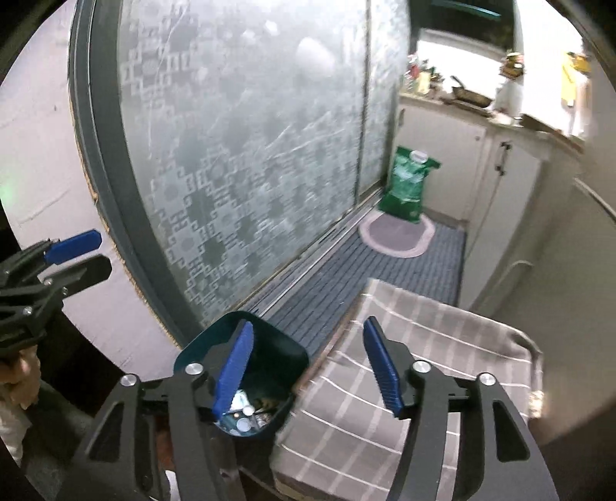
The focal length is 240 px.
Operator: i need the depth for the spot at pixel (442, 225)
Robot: 1311 mm.
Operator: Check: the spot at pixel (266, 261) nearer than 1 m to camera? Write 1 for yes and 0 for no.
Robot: 1
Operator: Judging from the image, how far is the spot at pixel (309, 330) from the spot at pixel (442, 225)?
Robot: 1102 mm.
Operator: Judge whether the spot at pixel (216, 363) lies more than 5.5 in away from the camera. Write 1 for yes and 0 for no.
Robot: 0
